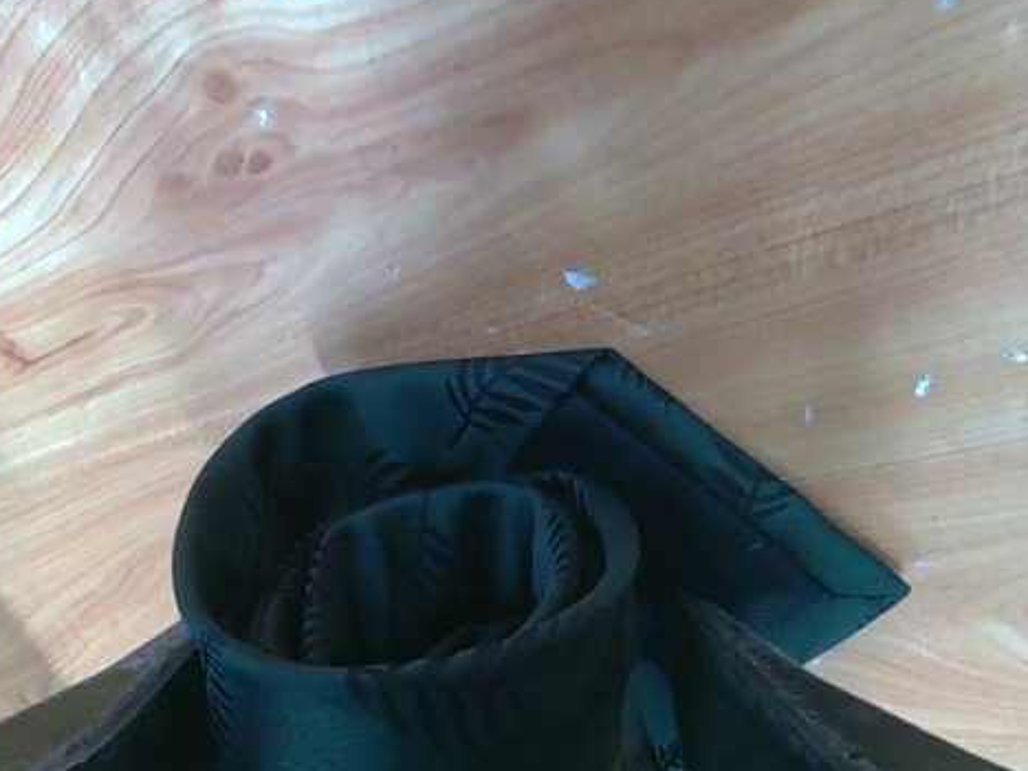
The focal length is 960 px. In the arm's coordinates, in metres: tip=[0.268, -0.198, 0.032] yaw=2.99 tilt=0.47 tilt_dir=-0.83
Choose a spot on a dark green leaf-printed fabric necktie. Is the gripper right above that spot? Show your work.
Dark green leaf-printed fabric necktie: pixel (463, 520)
Where the gripper would land: (461, 617)
Gap right in the picture ~ 0.000 m
Gap up in the picture ~ 0.018 m
Picture right, in the arm's axes = (cos(yaw), sin(yaw)) = (cos(2.99), sin(2.99)) = (-0.989, 0.151)
Picture up, in the arm's axes = (-sin(yaw), cos(yaw)) = (-0.151, -0.989)
Move = gap right * picture right + gap up * picture up = 0.000 * (-0.989, 0.151) + 0.018 * (-0.151, -0.989) = (-0.003, -0.018) m
Target = tip + move = (0.268, -0.198) + (-0.003, -0.018) = (0.265, -0.216) m
Length of the move = sqrt((-0.003)**2 + (-0.018)**2) = 0.018 m
Lined up (within 0.02 m)? 0.018 < 0.02, so yes
